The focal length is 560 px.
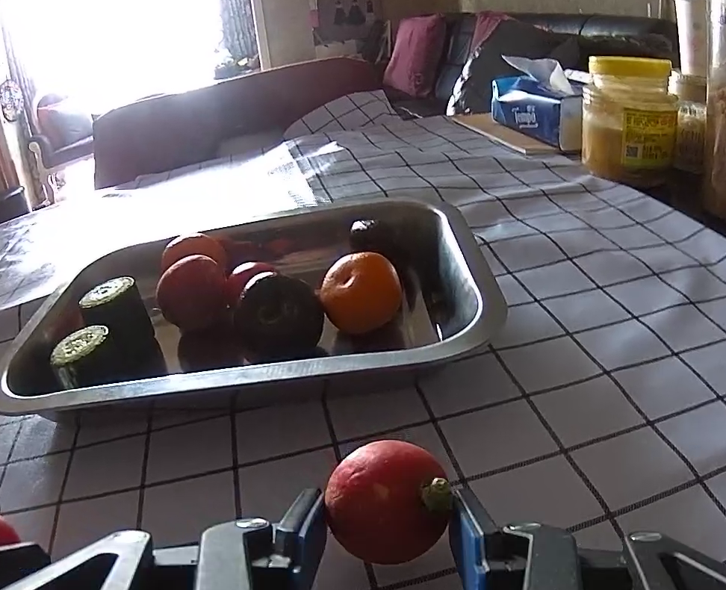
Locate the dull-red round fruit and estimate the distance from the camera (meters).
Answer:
[388, 500], 0.122 meters

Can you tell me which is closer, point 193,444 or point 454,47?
point 193,444

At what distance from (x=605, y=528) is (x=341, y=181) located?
1.190 ft

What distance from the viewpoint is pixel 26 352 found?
0.852ft

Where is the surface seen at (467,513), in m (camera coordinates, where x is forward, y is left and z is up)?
(0.107, -0.022, -0.045)

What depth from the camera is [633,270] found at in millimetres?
304

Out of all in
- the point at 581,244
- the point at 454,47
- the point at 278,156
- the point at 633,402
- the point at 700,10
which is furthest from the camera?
the point at 454,47

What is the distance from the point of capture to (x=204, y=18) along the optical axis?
390.0 centimetres

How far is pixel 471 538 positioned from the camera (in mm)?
96

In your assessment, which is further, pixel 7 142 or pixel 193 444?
pixel 7 142

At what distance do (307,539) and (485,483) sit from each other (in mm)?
102

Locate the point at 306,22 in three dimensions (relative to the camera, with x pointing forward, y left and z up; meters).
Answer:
(3.753, 0.429, 2.014)

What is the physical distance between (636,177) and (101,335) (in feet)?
1.361

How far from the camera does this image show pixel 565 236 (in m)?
0.346

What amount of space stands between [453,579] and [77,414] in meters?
0.190

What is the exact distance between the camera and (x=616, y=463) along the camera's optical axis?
0.183 meters

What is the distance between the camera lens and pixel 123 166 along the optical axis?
0.817 m

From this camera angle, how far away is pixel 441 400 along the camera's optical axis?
0.228 m
